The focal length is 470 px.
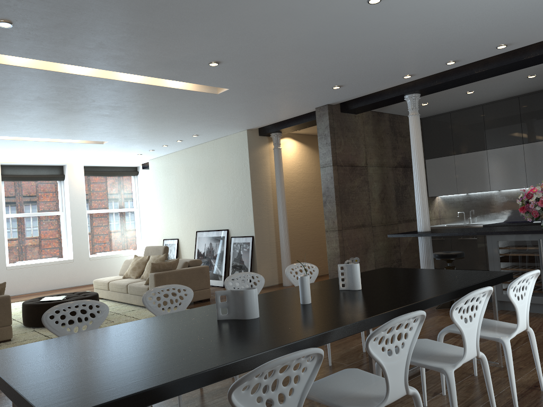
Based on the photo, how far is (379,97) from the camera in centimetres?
695

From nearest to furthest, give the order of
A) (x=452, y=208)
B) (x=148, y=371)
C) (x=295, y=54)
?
1. (x=148, y=371)
2. (x=295, y=54)
3. (x=452, y=208)

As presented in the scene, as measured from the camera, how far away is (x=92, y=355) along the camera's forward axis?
2131 millimetres

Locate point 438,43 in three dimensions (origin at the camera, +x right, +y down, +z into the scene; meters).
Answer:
(1.77, -1.69, 4.98)

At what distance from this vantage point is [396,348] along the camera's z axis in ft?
9.21

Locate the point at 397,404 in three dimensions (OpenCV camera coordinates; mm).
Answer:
(831, 1328, 3104)

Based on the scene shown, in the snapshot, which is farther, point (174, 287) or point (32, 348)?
point (174, 287)

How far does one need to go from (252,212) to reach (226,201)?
0.84 m

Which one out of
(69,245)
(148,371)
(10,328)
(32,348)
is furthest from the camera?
(69,245)

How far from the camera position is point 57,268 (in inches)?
440

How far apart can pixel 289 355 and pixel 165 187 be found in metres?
10.1

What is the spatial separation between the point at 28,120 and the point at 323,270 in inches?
243

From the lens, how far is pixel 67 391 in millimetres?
1675

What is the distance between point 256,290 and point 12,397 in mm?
1298

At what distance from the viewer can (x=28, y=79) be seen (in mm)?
5093

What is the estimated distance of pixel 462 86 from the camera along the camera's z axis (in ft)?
22.5

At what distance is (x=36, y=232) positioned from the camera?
1126 centimetres

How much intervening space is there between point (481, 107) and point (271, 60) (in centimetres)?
482

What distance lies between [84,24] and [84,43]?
0.43 metres

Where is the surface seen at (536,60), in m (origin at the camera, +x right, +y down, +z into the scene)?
(3.11, -1.68, 5.51)

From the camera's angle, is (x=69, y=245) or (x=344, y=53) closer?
(x=344, y=53)

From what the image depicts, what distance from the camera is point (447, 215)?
915 cm
